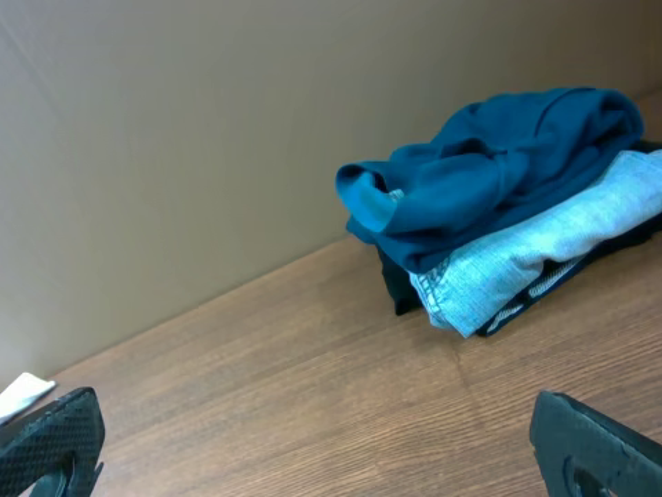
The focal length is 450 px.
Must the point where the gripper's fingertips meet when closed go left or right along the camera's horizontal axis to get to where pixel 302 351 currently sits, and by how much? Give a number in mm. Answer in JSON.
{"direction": "left", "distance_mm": 27}

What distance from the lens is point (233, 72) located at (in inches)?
20.41

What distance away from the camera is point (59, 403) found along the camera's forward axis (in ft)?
0.264

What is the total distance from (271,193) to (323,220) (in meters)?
0.081

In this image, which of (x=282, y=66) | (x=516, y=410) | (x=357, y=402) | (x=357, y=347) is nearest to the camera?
(x=516, y=410)

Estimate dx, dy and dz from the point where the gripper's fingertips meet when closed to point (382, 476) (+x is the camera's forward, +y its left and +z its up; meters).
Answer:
(0.195, -0.035, -0.114)

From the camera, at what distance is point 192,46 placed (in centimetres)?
50.0

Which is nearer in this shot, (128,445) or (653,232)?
(653,232)

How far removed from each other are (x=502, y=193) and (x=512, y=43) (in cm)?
29.1

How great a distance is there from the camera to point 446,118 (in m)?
0.574

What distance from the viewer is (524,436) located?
0.270 meters

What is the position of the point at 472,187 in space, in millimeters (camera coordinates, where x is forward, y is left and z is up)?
(351, -111, 48)

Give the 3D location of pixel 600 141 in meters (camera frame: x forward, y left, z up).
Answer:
(0.366, -0.221, 0.088)

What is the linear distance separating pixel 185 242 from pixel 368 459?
0.408 metres

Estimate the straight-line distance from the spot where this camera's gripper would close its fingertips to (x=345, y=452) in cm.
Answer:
25.2

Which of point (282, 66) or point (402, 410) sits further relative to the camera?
point (282, 66)

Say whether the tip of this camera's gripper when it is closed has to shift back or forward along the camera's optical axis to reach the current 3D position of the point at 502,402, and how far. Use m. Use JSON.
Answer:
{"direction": "forward", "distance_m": 0.202}

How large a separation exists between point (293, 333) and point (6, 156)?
1.341ft

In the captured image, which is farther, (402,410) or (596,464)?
(402,410)

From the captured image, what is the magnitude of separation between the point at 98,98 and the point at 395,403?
466mm

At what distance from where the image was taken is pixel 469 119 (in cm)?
47.9

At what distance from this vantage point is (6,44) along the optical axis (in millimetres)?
479

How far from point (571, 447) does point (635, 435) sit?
0.013 m

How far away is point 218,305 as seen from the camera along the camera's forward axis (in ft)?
2.068

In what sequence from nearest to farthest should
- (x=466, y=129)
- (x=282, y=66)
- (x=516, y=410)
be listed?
1. (x=516, y=410)
2. (x=466, y=129)
3. (x=282, y=66)

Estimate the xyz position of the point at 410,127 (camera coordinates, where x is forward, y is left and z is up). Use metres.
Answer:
(0.574, -0.102, 0.155)

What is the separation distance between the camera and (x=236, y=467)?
0.354 m
